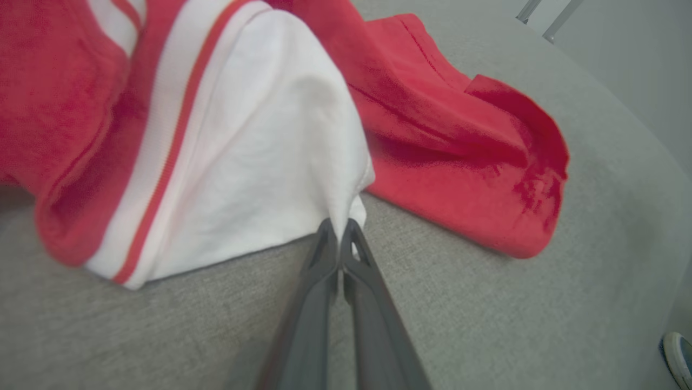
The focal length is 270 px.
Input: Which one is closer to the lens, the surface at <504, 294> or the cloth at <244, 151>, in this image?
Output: the cloth at <244, 151>
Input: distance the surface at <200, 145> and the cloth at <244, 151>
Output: 0.017 m
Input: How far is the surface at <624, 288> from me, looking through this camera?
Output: 0.169 m
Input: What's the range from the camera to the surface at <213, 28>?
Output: 0.082 m
